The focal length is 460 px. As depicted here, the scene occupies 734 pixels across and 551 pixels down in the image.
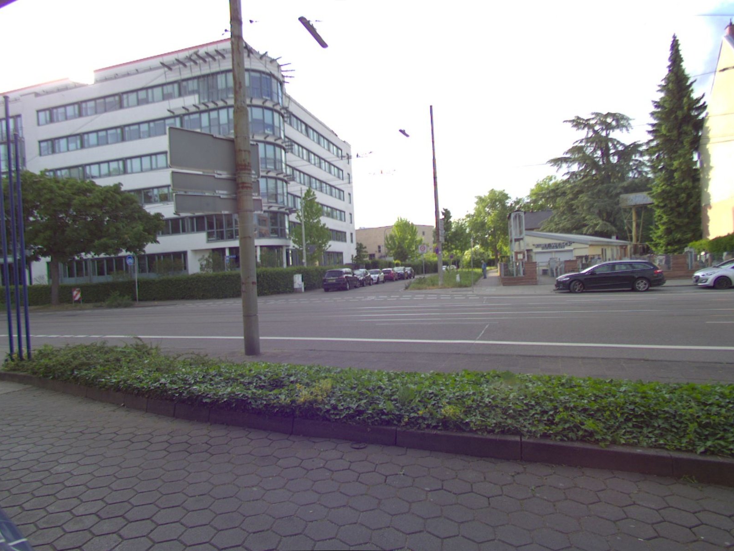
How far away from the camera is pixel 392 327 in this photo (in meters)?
13.3

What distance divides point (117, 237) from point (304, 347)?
24.8 m

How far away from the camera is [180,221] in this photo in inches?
1654

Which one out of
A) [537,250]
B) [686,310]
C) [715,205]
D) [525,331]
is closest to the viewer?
[525,331]

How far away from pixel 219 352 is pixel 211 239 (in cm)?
3673

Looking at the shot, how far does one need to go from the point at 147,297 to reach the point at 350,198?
147 ft

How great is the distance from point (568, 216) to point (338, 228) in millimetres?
39281

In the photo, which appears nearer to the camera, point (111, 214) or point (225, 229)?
point (111, 214)

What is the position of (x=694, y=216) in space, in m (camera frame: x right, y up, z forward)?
(28.23, 5.00, 41.11)

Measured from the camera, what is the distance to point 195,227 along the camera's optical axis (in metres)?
41.9

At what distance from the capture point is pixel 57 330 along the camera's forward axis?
17.5 m

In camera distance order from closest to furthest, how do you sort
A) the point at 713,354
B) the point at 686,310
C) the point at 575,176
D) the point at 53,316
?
the point at 713,354 < the point at 686,310 < the point at 53,316 < the point at 575,176

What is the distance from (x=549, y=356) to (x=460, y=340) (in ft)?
7.54

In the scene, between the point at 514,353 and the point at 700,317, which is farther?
the point at 700,317

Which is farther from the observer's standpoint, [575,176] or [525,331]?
[575,176]

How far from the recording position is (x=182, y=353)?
1017 centimetres

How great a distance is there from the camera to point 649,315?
1298 cm

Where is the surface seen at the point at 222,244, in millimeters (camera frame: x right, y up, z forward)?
(-13146, 2764, 40783)

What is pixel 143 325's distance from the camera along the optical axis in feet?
57.3

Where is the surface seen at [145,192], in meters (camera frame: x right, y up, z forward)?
(-21.34, 7.79, 42.94)

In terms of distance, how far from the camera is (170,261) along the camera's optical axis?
133 feet

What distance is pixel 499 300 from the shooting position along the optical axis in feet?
70.7

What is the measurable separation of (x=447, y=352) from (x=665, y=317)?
6.81 meters
